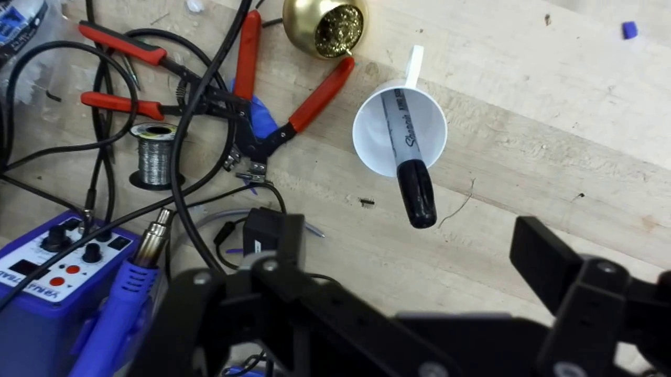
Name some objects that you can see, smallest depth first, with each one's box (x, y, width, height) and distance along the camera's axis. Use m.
1. black sharpie marker: [381, 89, 56, 139]; 0.276 m
2. small blue block: [622, 21, 16, 18]; 0.318 m
3. solder wire spool: [129, 123, 56, 68]; 0.366 m
4. white mug: [352, 45, 96, 132]; 0.369 m
5. clear plastic bag: [0, 0, 68, 104]; 0.374 m
6. red handled crimping tool: [79, 21, 170, 102]; 0.377 m
7. blue soldering iron: [69, 208, 105, 169]; 0.381 m
8. blue soldering station: [0, 208, 172, 169]; 0.392 m
9. red handled crimping tool: [224, 10, 131, 173]; 0.395 m

